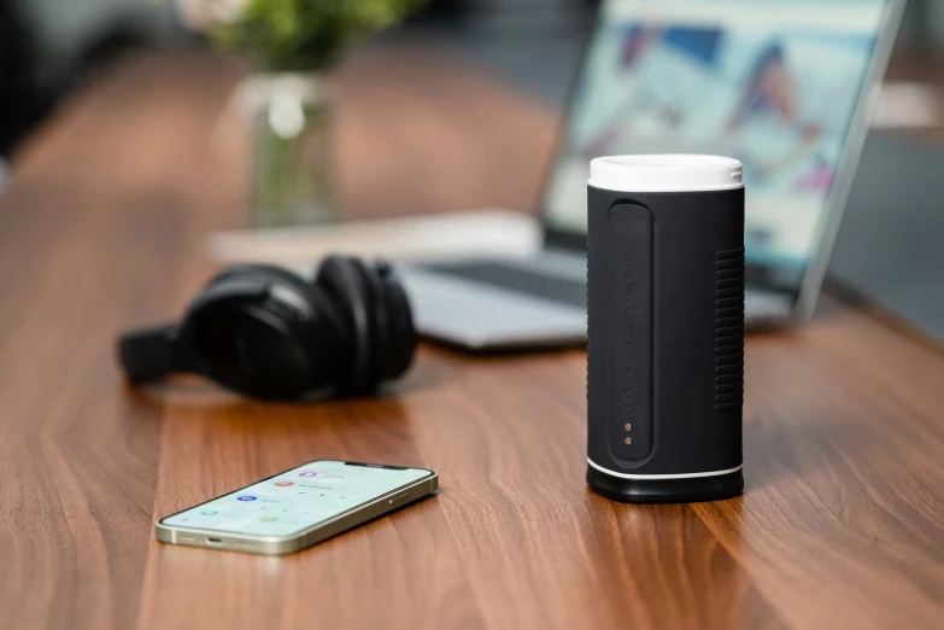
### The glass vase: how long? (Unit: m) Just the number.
0.14

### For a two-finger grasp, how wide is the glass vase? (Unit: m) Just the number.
0.07

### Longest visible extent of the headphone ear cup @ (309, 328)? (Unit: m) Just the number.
0.08

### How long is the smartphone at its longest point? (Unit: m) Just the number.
0.14

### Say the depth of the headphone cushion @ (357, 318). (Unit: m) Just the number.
1.21

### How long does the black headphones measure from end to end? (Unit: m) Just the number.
0.17

